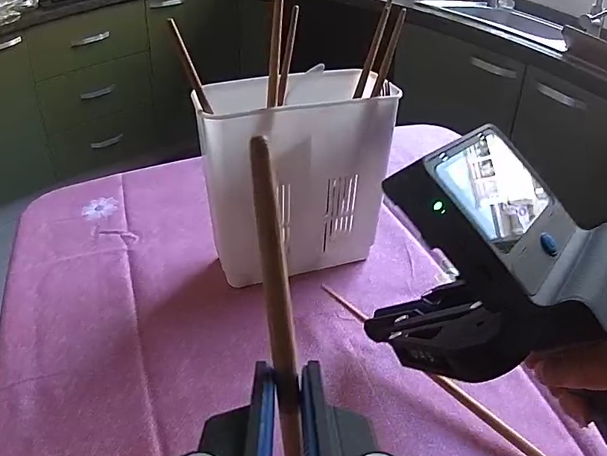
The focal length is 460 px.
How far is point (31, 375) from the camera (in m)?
0.311
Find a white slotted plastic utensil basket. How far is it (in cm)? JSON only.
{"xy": [328, 140], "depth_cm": 30.9}
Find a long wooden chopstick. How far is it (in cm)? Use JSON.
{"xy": [204, 104], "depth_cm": 28.3}
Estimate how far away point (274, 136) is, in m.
0.294
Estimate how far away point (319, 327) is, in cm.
35.2
